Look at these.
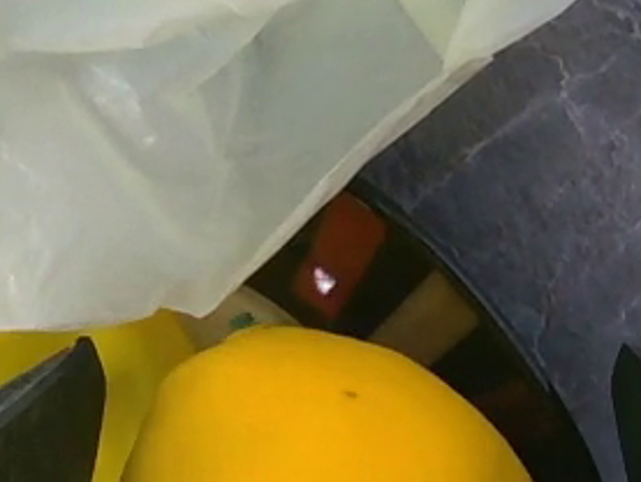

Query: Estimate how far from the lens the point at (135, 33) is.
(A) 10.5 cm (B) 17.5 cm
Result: (A)
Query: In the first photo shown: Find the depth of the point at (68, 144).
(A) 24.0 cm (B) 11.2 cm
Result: (B)
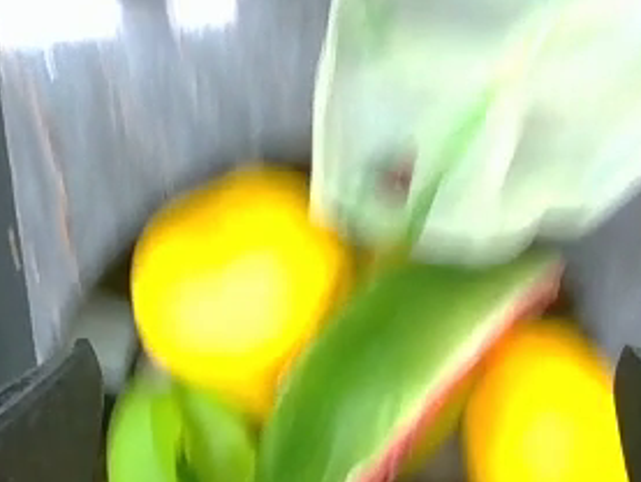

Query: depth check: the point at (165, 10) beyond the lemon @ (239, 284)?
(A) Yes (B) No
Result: (A)
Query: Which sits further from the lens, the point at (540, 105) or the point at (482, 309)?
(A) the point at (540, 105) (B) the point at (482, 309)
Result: (B)
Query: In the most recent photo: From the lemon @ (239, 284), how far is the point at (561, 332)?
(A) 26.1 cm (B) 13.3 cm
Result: (B)
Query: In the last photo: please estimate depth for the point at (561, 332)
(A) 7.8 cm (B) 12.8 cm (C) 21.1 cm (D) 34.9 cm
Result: (D)
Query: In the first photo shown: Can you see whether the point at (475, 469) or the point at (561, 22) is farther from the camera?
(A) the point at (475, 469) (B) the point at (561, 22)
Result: (B)
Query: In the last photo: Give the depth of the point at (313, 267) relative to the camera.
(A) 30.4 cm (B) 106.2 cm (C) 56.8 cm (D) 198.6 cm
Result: (A)
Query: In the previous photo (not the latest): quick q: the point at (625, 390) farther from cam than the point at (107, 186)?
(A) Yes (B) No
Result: (A)
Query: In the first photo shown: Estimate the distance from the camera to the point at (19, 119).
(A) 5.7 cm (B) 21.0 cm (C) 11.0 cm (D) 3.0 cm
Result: (C)
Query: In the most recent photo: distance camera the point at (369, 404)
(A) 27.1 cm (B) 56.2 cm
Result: (A)
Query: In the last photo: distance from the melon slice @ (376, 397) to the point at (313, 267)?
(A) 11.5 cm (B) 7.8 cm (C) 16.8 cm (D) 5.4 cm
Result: (D)
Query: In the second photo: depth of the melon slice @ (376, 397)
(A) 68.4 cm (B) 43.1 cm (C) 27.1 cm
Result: (C)
